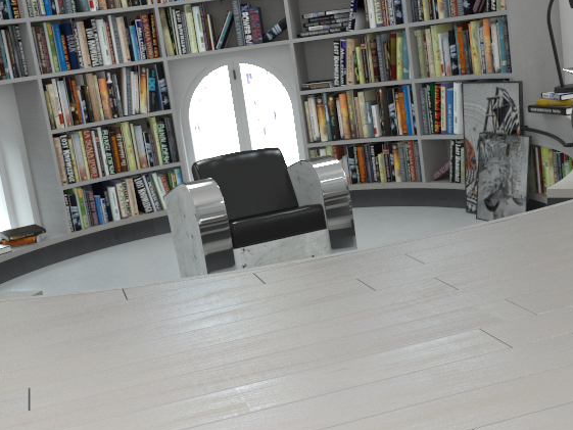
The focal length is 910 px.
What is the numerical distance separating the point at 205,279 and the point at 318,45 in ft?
15.3

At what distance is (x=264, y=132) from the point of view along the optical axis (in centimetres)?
3233

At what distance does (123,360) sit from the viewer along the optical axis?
190cm

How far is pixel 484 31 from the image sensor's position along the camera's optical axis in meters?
5.72

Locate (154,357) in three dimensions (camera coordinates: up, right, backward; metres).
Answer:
(-0.30, -0.27, -1.89)

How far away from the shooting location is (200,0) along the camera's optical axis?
6.59 m

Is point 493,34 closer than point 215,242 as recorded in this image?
No

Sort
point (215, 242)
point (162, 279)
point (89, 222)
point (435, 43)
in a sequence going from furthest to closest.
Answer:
point (89, 222)
point (435, 43)
point (162, 279)
point (215, 242)

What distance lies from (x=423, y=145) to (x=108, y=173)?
2.27 meters

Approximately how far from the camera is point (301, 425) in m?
1.46

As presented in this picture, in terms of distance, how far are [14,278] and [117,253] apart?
27.9 inches

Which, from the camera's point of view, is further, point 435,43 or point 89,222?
point 89,222

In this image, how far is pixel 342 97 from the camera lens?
659cm

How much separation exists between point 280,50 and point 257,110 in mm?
25299

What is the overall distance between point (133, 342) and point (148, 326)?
4.3 inches

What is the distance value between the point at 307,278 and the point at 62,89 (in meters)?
4.42

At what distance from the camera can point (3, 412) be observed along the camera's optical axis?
171 cm

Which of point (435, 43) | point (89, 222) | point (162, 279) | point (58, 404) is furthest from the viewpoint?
point (89, 222)

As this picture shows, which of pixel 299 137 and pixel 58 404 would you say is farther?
pixel 299 137

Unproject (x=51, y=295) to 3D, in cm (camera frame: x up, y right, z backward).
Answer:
(-23, -65, -254)

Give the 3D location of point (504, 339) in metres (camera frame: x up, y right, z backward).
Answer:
(-0.24, 0.41, -1.70)

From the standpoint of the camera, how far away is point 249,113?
105 ft

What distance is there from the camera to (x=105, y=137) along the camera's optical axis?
6538 millimetres
